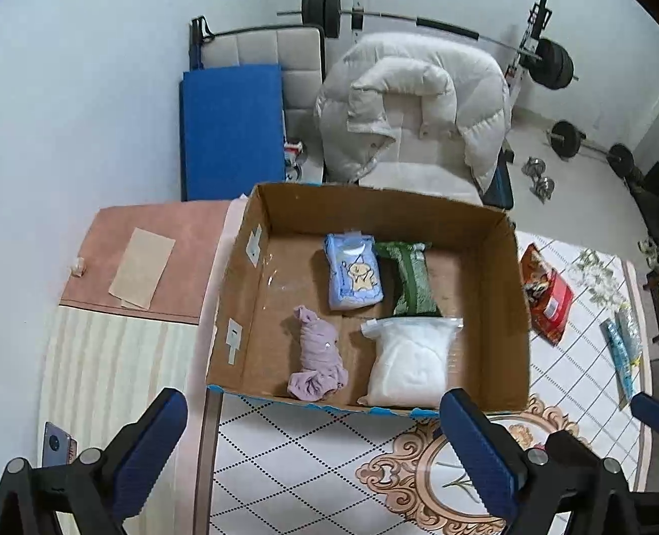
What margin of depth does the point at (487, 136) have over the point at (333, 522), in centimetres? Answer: 48.5
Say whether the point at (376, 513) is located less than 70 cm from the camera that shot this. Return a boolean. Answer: true
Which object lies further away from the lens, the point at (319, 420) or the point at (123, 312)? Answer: point at (123, 312)
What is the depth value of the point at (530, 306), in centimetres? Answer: 39.2
